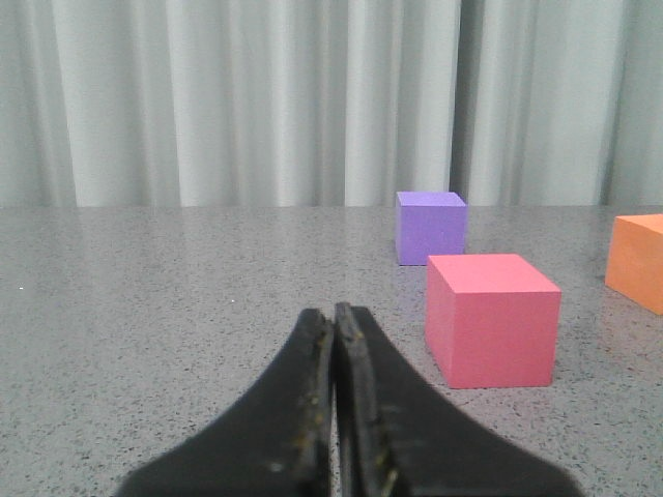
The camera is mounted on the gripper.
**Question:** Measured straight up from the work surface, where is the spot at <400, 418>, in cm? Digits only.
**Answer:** 13.3

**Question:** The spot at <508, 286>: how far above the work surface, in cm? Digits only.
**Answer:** 6.1

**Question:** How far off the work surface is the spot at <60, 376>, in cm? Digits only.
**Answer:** 0.0

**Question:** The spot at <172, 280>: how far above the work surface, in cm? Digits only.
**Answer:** 0.0

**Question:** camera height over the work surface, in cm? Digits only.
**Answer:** 17.7

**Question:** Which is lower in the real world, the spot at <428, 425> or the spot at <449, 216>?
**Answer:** spot at <449, 216>

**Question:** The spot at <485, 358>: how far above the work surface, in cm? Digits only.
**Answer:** 1.9

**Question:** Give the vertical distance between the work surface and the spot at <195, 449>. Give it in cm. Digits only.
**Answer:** 13.5

